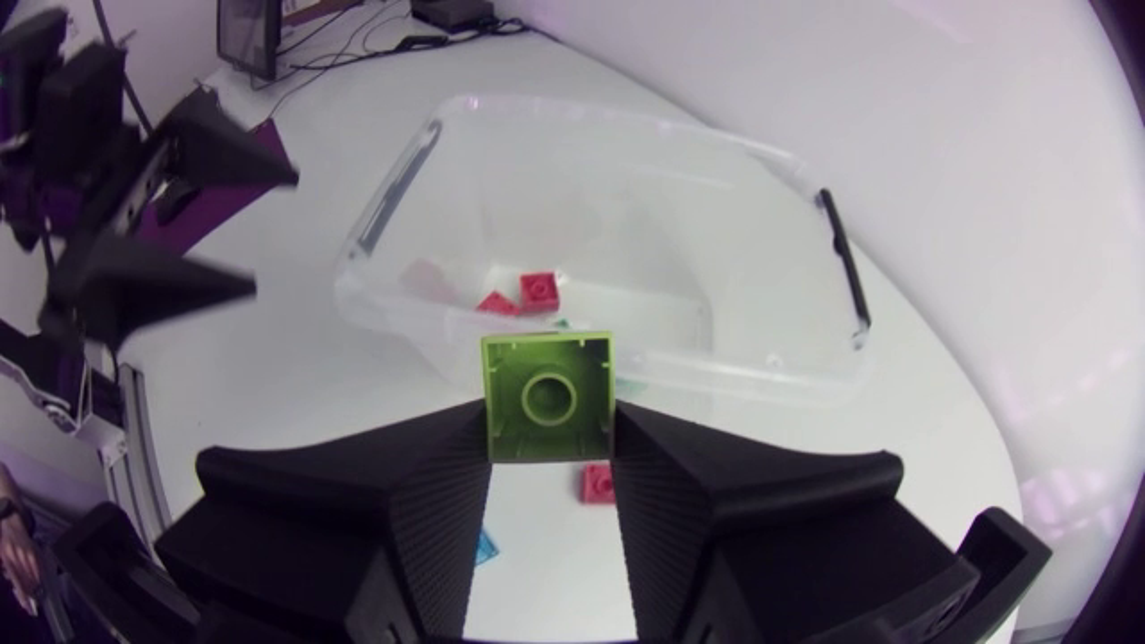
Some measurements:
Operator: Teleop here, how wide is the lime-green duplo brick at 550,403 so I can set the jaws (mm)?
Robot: 32 mm.
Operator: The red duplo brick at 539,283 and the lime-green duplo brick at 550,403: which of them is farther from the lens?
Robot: The red duplo brick.
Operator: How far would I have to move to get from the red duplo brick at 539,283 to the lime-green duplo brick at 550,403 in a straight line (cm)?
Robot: 26 cm.
